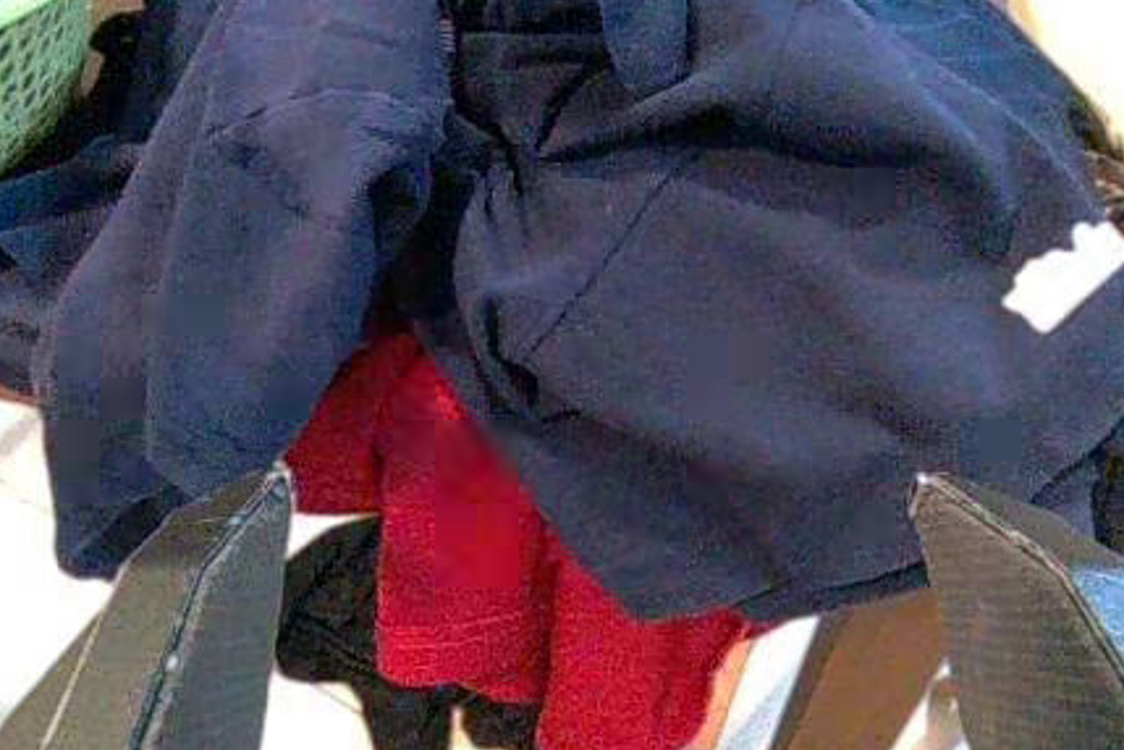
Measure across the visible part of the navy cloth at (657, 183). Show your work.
Actual span ≈ 31.7 cm
Endpoints: (127, 183), (1088, 183)
Span in the image = 1088 - 127 = 961 px
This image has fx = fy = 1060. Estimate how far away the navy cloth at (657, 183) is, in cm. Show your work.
Depth = focal length * actual span / span in the image = 1060 * 31.7 / 961 = 35.0 cm
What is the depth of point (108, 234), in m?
0.353
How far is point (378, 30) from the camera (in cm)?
33.5
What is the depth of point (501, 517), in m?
0.360
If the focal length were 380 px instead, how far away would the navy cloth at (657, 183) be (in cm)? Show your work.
Depth = focal length * actual span / span in the image = 380 * 31.7 / 961 = 12.5 cm
